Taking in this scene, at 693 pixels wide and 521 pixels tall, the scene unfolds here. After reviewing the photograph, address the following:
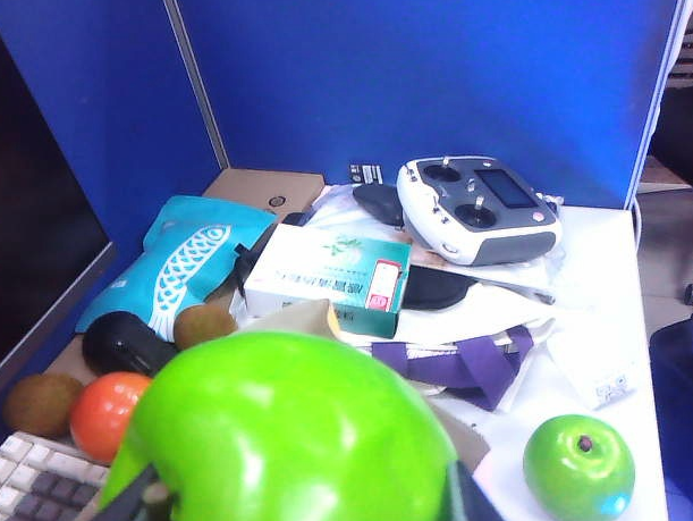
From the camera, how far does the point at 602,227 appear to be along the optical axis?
64.5 cm

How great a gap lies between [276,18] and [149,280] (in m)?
0.352

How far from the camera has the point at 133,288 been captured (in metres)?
0.561

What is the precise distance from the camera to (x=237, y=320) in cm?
54.3

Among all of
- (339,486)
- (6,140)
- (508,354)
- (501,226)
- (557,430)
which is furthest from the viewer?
(501,226)

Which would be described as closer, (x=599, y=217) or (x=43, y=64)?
(x=43, y=64)

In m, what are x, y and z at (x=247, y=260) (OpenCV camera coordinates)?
(-0.107, 0.000, 0.560)

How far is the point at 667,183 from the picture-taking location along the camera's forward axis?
1517 millimetres

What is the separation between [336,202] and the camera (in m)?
0.726

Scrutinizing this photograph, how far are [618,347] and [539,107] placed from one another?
29.1cm

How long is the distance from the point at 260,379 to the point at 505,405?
1.453 ft

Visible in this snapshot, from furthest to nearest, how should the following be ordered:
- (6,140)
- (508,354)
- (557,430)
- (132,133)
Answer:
(132,133)
(508,354)
(557,430)
(6,140)

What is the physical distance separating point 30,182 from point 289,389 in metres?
0.360

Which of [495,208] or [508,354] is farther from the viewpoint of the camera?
[495,208]

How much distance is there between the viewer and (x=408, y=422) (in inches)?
3.57

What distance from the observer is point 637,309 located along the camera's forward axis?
0.540 m

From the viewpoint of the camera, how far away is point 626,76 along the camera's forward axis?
557 mm

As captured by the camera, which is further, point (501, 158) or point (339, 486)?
point (501, 158)

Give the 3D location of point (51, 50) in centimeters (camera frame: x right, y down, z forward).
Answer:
(-28.1, -20.0, 49.8)

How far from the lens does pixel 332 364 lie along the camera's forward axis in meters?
0.093

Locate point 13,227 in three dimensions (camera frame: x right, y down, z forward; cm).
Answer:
(-22.7, -2.2, 35.7)

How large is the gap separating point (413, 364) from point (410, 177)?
234mm

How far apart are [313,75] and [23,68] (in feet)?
1.078
